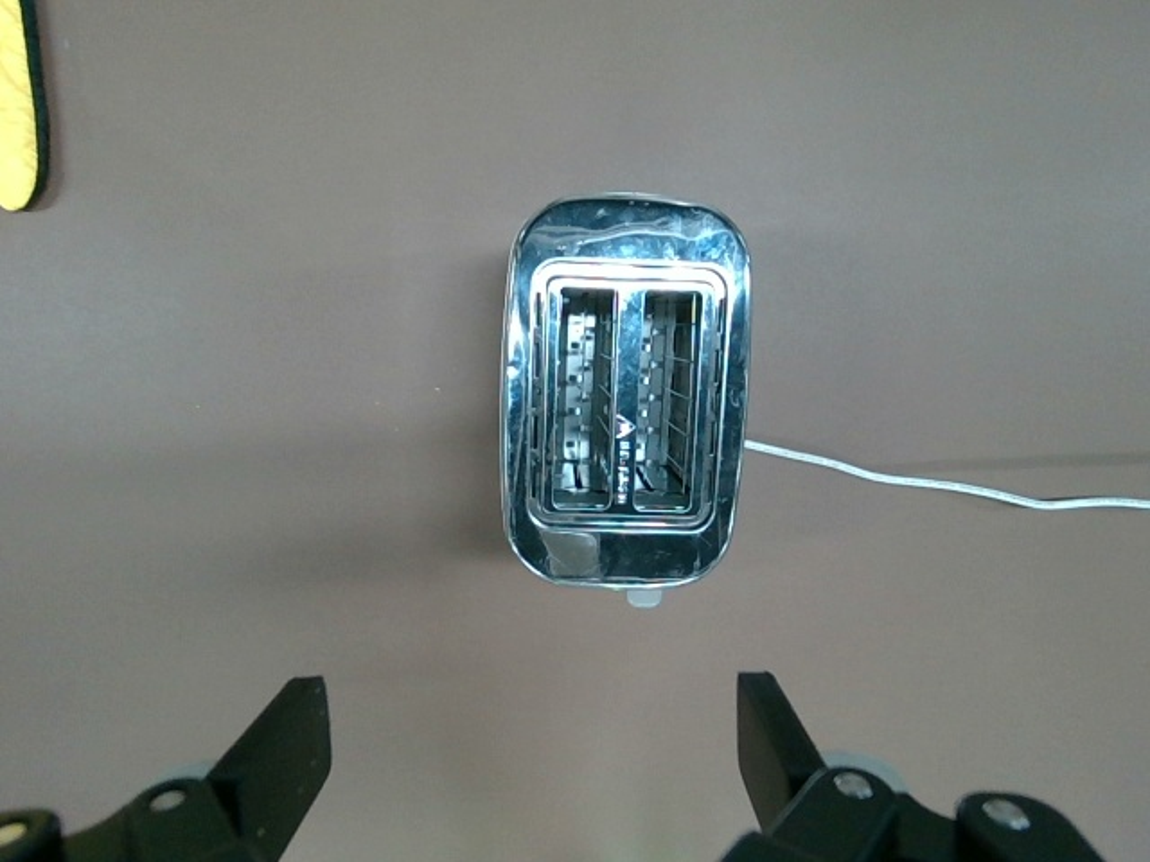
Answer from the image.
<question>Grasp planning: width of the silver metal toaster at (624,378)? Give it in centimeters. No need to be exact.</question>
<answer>The silver metal toaster at (624,378): about 15 centimeters.</answer>
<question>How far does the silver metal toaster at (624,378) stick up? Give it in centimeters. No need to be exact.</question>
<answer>It stands 18 centimeters high.</answer>
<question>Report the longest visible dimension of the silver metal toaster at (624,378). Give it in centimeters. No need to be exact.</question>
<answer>It's about 25 centimeters long.</answer>
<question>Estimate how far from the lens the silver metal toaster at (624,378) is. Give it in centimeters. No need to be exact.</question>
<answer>Close to 44 centimeters.</answer>
